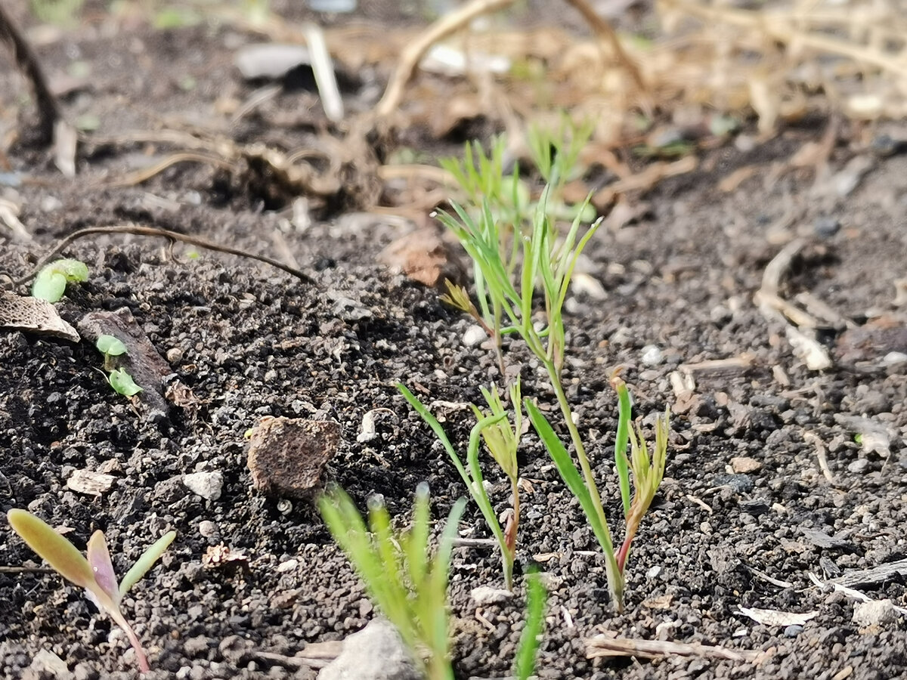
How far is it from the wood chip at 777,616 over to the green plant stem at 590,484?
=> 4.4 cm
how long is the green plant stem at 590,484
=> 4.6 cm
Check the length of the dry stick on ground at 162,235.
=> 6.7 cm
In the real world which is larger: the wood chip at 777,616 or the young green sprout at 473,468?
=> The young green sprout
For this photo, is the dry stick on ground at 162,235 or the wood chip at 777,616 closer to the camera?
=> The wood chip
